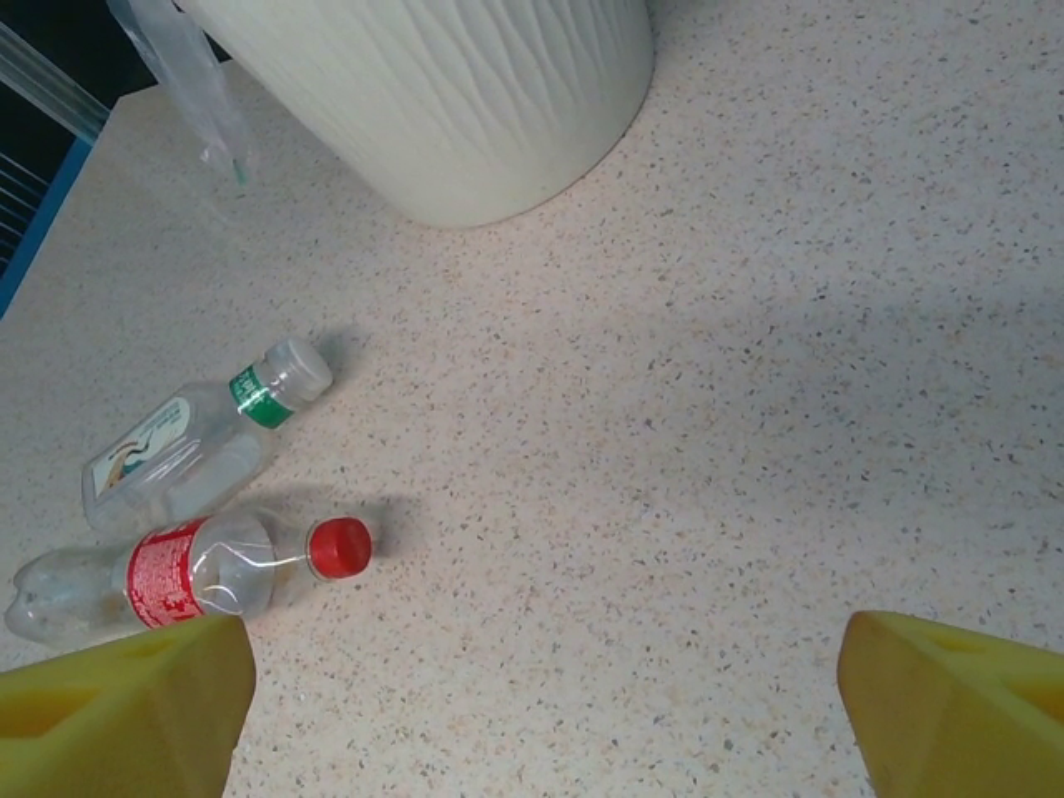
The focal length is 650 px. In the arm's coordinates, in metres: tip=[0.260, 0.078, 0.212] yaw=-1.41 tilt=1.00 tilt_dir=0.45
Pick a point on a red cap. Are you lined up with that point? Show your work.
Red cap: pixel (341, 544)
Going straight down, the gripper lands at: (746, 705)
Error right in the picture ~ -0.178 m
Error up in the picture ~ 0.076 m
Picture right, in the arm's axes = (cos(yaw), sin(yaw)) = (cos(-1.41), sin(-1.41)) = (0.160, -0.987)
Picture up, in the arm's axes = (-sin(yaw), cos(yaw)) = (0.987, 0.160)
Move = error right * picture right + error up * picture up = -0.178 * (0.160, -0.987) + 0.076 * (0.987, 0.160) = (0.047, 0.188) m
Goal = tip + move = (0.260, 0.078) + (0.047, 0.188) = (0.307, 0.266) m
Length of the move = sqrt(0.047**2 + 0.188**2) = 0.194 m
Lined up (within 0.02 m)? 0.194 >= 0.02, so no
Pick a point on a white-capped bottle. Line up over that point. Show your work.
White-capped bottle: pixel (208, 439)
Going straight down, the gripper lands at: (746, 705)
Error right in the picture ~ -0.279 m
Error up in the picture ~ 0.147 m
Picture right, in the arm's axes = (cos(yaw), sin(yaw)) = (cos(-1.41), sin(-1.41)) = (0.160, -0.987)
Picture up, in the arm's axes = (-sin(yaw), cos(yaw)) = (0.987, 0.160)
Move = error right * picture right + error up * picture up = -0.279 * (0.160, -0.987) + 0.147 * (0.987, 0.160) = (0.100, 0.299) m
Goal = tip + move = (0.260, 0.078) + (0.100, 0.299) = (0.360, 0.377) m
Length of the move = sqrt(0.100**2 + 0.299**2) = 0.315 m
Lined up before moving (within 0.02 m)? 0.315 >= 0.02, so no
